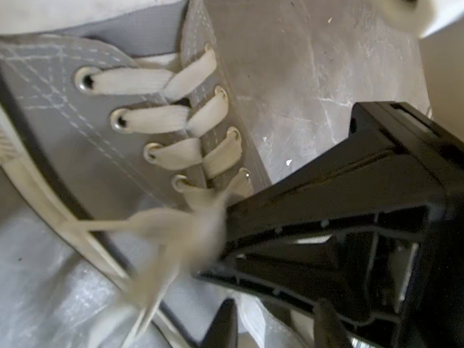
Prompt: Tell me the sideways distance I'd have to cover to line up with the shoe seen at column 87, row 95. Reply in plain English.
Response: To line the gripper up with the shoe seen at column 87, row 95, it needs to move 58 millimeters left.

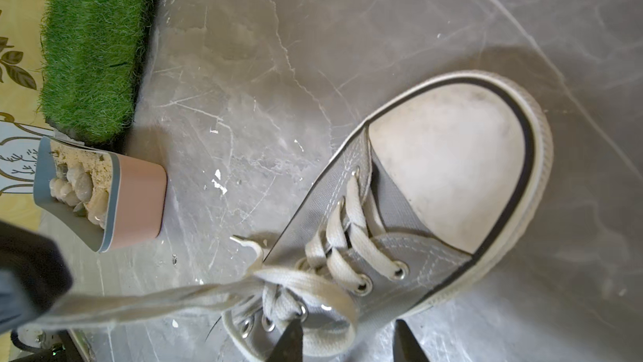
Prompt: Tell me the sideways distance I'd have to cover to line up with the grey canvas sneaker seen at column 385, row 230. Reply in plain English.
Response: To line the gripper up with the grey canvas sneaker seen at column 385, row 230, it needs to move 18 millimeters right.

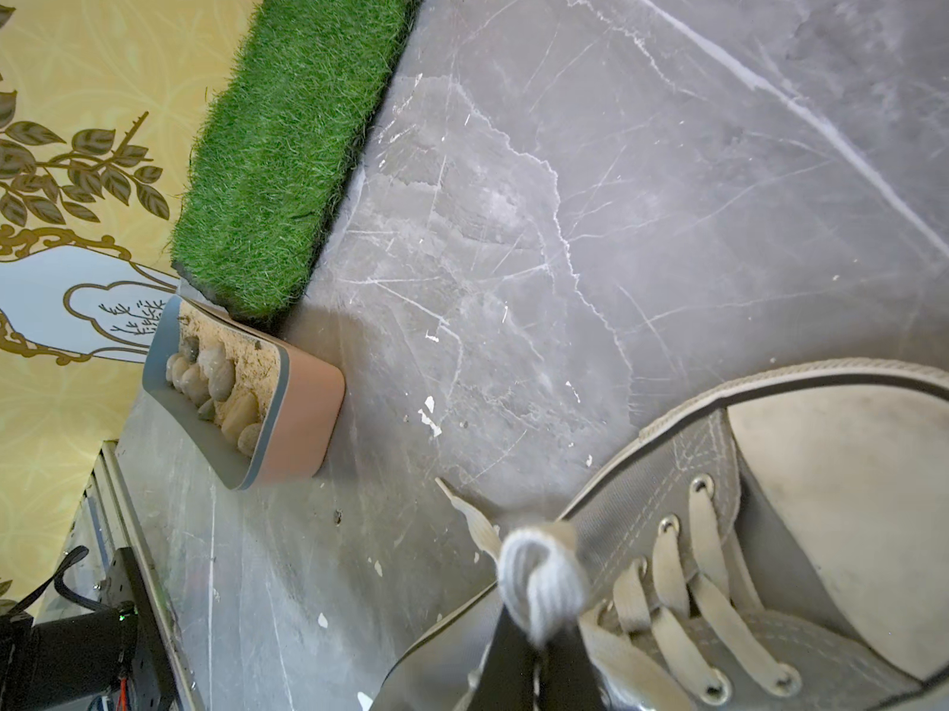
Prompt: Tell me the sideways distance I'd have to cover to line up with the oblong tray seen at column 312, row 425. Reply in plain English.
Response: To line the gripper up with the oblong tray seen at column 312, row 425, it needs to move 150 millimeters left.

